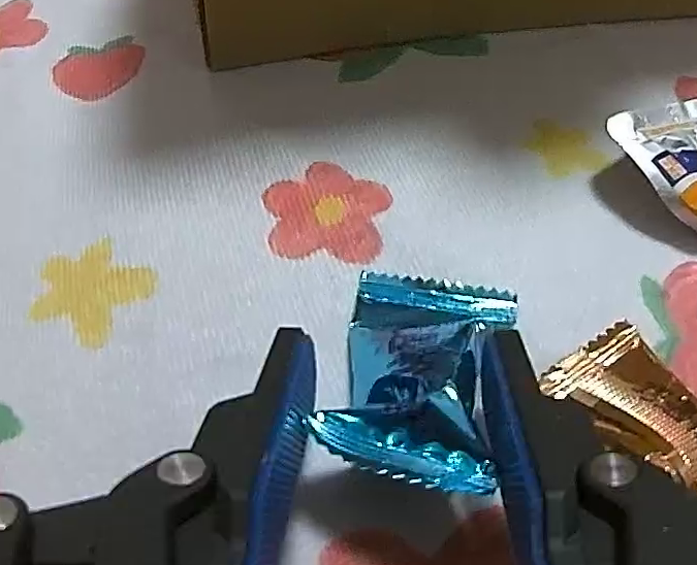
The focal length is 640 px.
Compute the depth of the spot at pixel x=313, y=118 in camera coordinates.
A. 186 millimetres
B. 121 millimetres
A
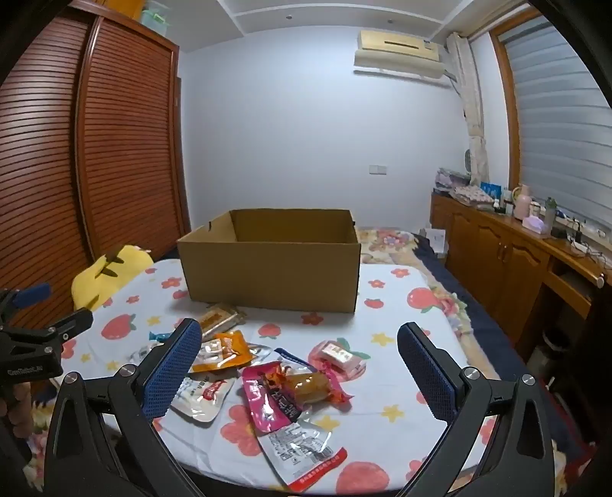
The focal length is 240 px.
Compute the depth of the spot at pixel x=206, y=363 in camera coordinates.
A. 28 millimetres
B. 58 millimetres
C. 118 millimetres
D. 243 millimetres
D
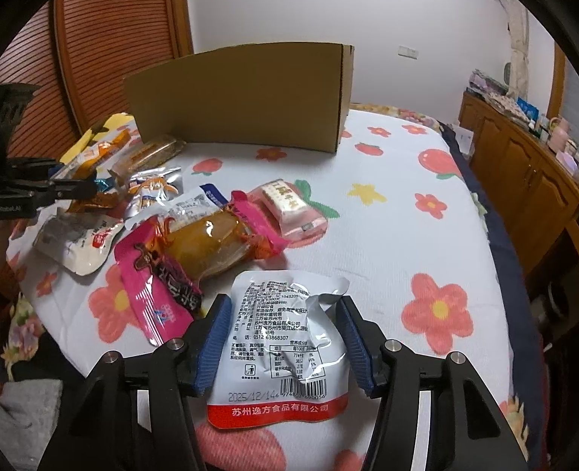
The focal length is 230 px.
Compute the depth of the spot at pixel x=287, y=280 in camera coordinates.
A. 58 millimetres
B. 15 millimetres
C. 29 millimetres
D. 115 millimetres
D
